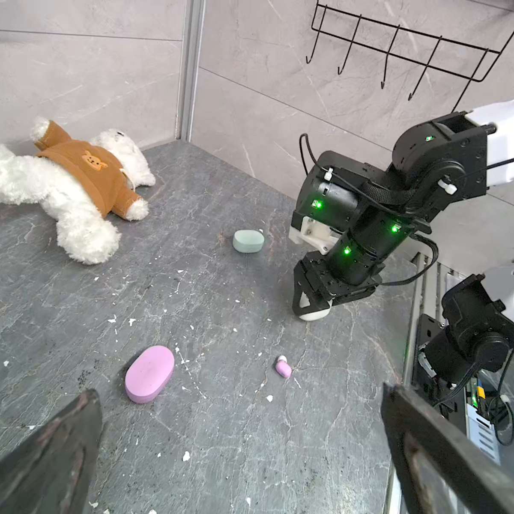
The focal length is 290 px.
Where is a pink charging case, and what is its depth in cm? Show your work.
Position in the image: (147, 375)
Edges: (135, 360), (164, 388)
Size in pixels = √((164 - 135)² + (388 - 360)²) = 40 px
True size ≈ 4.4 cm
Depth = focal length × true size / size in pixels = 290 × 4.4 / 40 = 31.9 cm
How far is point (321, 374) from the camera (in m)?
0.399
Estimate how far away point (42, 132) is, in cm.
46.0
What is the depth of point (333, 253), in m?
0.375
